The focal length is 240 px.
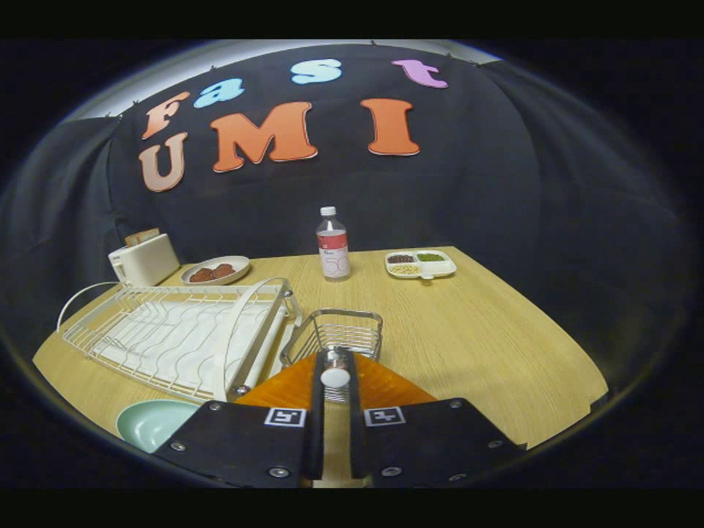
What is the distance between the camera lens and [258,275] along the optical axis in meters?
0.562

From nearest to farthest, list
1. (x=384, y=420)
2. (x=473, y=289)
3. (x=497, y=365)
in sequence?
(x=384, y=420), (x=497, y=365), (x=473, y=289)

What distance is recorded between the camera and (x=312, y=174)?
649 mm

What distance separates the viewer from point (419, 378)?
0.244m

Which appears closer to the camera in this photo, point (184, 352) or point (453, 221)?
point (184, 352)

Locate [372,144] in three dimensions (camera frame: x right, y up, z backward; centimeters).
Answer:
(6.9, 40.0, -61.8)

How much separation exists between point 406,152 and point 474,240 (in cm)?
39.6

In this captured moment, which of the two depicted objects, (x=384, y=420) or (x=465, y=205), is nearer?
(x=384, y=420)

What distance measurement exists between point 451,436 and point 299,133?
2.513ft

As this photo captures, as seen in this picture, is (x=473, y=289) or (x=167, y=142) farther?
(x=167, y=142)

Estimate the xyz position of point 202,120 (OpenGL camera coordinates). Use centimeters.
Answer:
(-49.0, 57.7, -55.3)

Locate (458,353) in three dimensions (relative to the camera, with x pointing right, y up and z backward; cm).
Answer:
(14.5, -13.3, -27.8)

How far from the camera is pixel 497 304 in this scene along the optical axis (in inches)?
15.06

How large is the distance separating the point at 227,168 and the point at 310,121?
30.4 cm

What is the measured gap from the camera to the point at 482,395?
0.654 ft

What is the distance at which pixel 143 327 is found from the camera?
317mm

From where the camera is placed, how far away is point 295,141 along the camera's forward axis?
1.994ft

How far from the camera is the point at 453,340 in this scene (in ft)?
1.001

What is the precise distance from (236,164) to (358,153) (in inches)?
14.61

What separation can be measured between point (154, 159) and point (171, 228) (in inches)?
13.22

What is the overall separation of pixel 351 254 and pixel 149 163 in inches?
34.11

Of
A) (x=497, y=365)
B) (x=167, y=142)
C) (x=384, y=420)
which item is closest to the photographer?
(x=384, y=420)

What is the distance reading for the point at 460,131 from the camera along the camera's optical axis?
611 mm
